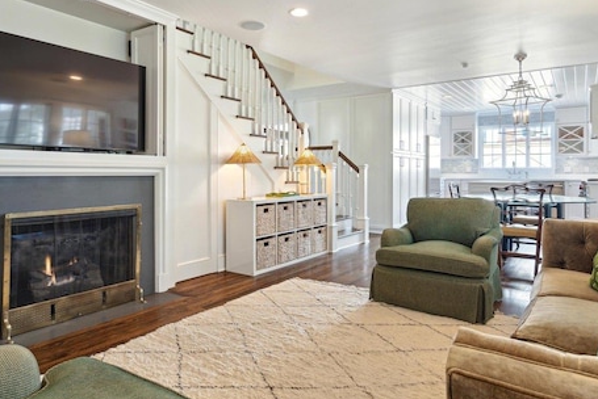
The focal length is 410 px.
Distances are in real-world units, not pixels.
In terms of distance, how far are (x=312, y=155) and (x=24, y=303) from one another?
3.30m

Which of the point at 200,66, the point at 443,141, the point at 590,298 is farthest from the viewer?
the point at 443,141

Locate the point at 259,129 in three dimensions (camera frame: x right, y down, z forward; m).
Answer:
(-0.47, -0.84, 4.75)

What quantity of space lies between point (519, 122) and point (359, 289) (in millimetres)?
3353

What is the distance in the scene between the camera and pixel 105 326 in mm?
2911

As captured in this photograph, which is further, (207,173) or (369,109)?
(369,109)

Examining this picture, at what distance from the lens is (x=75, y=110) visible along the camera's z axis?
3.00 metres

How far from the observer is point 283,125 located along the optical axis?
5178 mm

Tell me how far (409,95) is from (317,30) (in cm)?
386

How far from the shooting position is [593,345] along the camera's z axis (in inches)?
59.5

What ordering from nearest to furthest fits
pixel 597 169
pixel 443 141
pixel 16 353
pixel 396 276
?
pixel 16 353 < pixel 396 276 < pixel 597 169 < pixel 443 141

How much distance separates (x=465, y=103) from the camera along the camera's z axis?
855 cm

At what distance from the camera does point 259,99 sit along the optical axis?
4790mm

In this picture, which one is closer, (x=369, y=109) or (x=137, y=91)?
(x=137, y=91)

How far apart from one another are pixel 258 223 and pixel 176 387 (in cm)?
235

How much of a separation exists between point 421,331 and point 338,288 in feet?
3.70

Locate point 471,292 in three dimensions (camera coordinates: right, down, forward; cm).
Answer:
(121, 65, 294)

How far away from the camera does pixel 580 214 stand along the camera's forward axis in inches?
283

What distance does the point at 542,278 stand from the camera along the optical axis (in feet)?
7.78

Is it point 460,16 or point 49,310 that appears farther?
point 460,16

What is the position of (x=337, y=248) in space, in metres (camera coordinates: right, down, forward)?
(0.52, 0.66, 5.64)

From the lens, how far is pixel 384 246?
336 centimetres

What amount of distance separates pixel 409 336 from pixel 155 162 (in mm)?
2448
